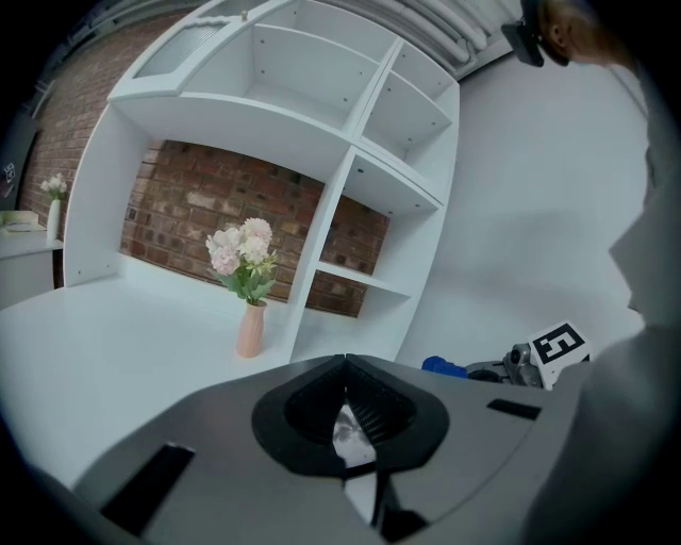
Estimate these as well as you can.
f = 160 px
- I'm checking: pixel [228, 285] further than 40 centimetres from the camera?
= no
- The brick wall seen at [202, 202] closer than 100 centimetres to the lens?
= yes
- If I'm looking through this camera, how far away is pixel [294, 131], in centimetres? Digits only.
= 27
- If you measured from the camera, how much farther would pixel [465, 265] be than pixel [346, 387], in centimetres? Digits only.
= 52
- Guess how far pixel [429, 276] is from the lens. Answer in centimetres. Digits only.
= 78
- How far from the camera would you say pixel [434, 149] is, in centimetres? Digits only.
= 43
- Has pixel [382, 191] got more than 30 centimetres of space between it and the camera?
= yes
